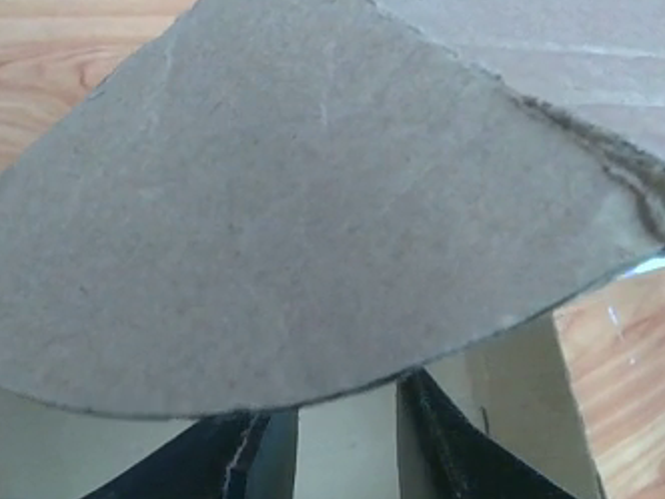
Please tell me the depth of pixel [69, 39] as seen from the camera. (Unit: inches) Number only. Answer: 14.5
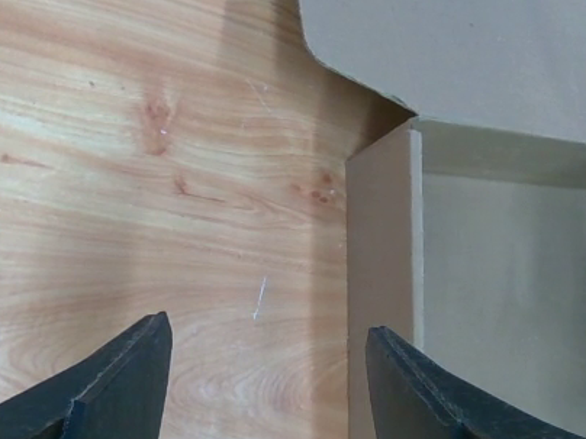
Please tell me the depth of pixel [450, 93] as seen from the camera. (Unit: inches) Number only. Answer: 10.8
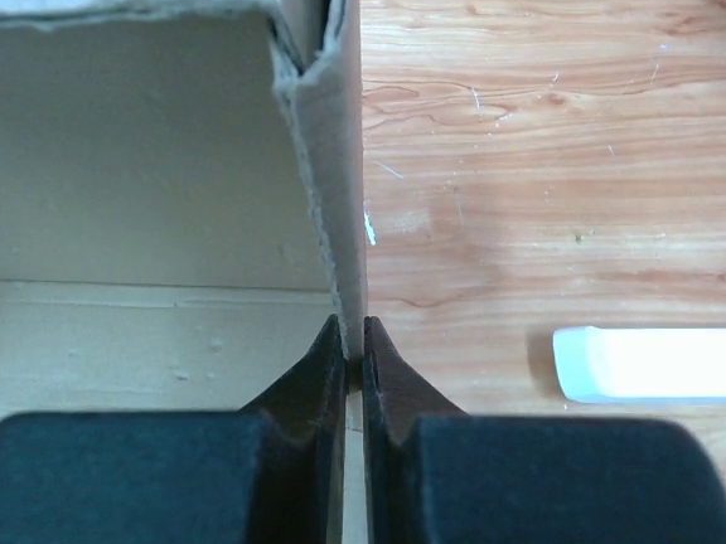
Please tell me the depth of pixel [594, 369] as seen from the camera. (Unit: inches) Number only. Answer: 7.8
